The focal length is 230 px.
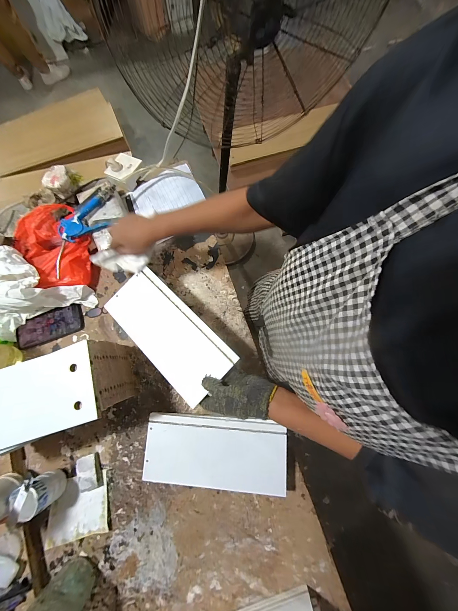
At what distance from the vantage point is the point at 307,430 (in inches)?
14.41

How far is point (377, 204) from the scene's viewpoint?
181 millimetres

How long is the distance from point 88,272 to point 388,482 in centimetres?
73.4

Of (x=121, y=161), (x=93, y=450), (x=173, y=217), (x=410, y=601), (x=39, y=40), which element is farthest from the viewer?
(x=39, y=40)

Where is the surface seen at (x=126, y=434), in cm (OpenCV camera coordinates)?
(-24.3, 30.7, 54.6)

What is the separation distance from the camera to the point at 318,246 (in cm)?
24.4

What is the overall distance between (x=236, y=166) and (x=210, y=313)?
1.284 meters

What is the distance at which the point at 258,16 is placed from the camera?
1.682ft

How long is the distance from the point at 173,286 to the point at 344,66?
78.1 cm

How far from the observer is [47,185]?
0.624 meters

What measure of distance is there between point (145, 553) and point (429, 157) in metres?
0.766

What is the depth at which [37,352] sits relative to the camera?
23.43 inches

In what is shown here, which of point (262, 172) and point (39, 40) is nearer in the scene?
point (262, 172)

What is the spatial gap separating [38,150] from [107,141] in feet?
1.287

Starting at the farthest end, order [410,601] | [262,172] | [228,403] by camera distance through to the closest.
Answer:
[262,172], [410,601], [228,403]

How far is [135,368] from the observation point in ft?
1.903

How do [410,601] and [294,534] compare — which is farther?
[410,601]

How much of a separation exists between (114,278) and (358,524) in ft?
4.830

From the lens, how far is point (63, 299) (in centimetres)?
59.1

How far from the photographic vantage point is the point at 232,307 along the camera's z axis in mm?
594

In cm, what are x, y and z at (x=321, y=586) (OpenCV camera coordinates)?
(18.0, 54.6, 44.7)

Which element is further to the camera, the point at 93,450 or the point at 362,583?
the point at 362,583

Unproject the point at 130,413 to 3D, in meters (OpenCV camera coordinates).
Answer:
(-0.239, 0.262, 0.558)
